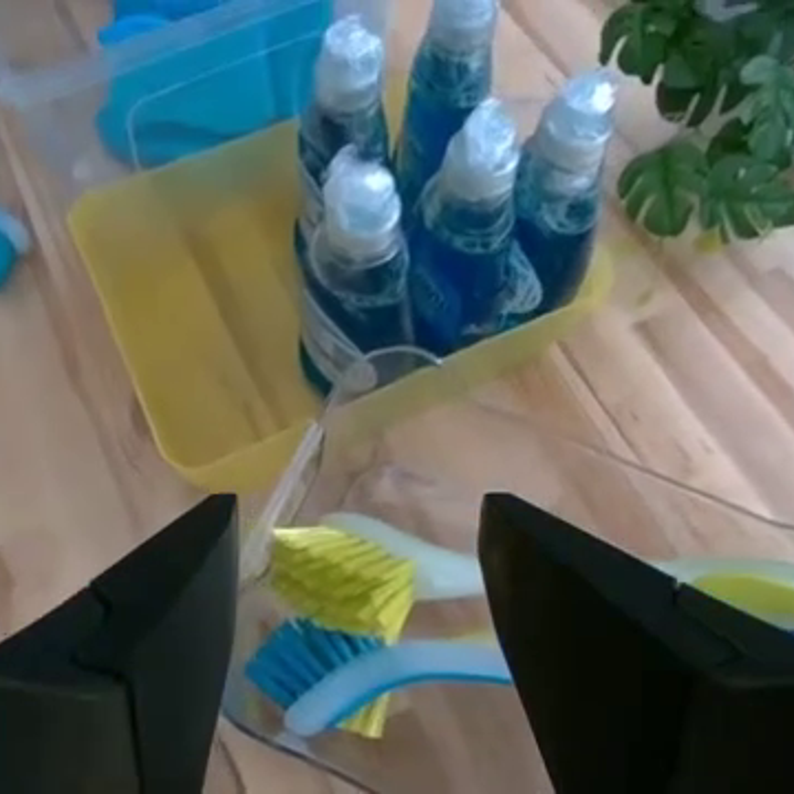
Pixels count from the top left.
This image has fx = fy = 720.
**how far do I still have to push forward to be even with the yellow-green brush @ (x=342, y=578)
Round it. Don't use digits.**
fourteen centimetres

